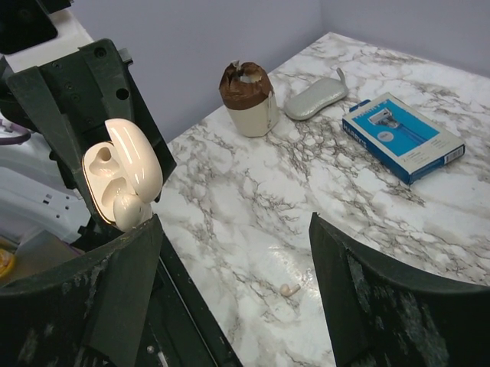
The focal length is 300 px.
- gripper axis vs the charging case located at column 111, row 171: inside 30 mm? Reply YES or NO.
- NO
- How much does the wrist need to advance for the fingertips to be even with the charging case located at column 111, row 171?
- 0.032 m
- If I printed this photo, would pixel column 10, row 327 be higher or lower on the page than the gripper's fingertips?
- lower
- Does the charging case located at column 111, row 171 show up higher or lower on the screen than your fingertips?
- higher
